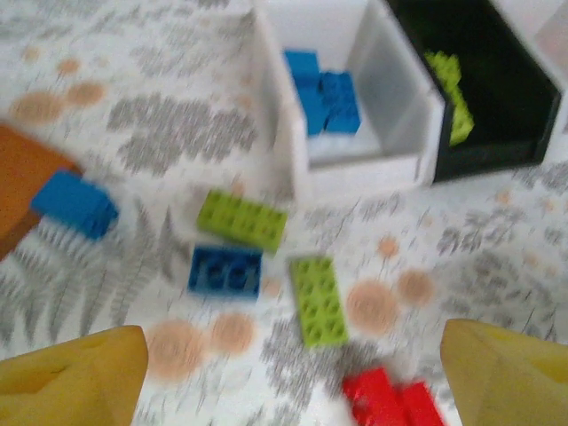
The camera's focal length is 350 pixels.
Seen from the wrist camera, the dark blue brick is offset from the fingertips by 1.8 inches to the left.
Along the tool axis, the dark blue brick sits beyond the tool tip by 5.1 inches.
